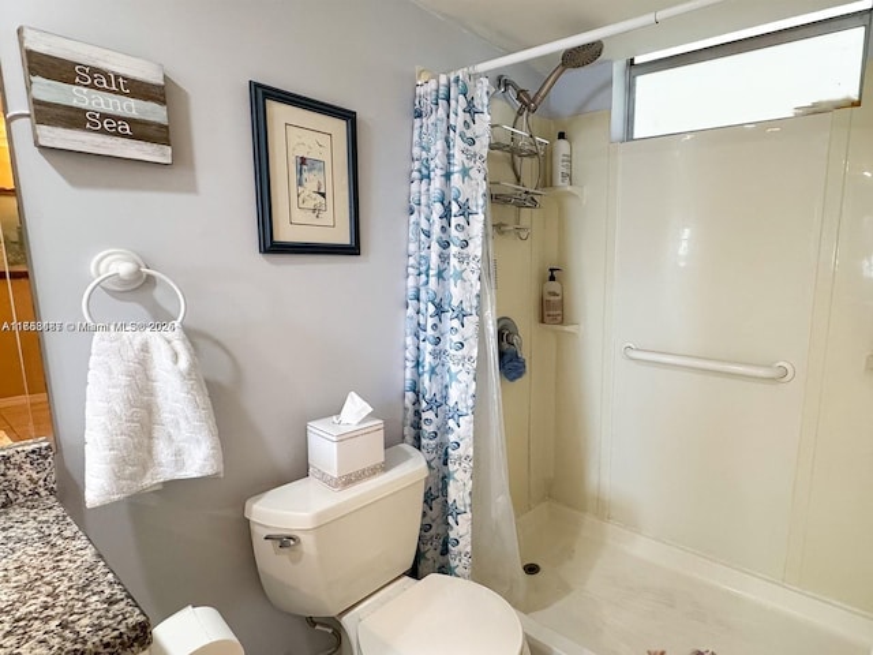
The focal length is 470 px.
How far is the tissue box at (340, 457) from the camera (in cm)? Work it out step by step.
Edges: (307, 452), (385, 452)
True size ≈ 20.9 cm
Size in the image = 385 − 307 = 78 px
Depth = focal length × true size / size in the image = 470 × 20.9 / 78 = 125.9 cm
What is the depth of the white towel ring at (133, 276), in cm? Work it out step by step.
Edges: (81, 299), (186, 299)
True size ≈ 21.7 cm
Size in the image = 186 − 81 = 105 px
Depth = focal length × true size / size in the image = 470 × 21.7 / 105 = 97.1 cm
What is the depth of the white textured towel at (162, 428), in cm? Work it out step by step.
Edges: (152, 329), (152, 490)
True size ≈ 33.3 cm
Size in the image = 490 − 329 = 161 px
Depth = focal length × true size / size in the image = 470 × 33.3 / 161 = 97.2 cm
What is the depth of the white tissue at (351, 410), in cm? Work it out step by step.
Edges: (355, 392), (339, 424)
True size ≈ 10.0 cm
Size in the image = √((355 − 339)² + (424 − 392)²) = 36 px
Depth = focal length × true size / size in the image = 470 × 10.0 / 36 = 130.6 cm
